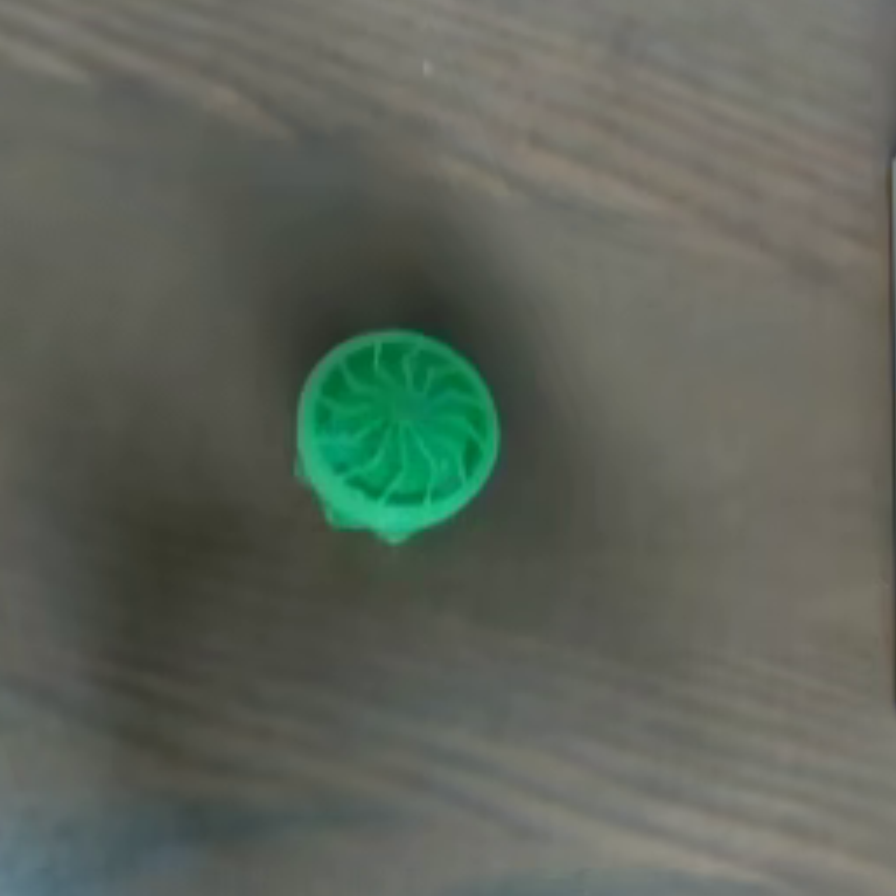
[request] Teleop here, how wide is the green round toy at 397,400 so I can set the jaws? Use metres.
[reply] About 0.051 metres, judging by the image.
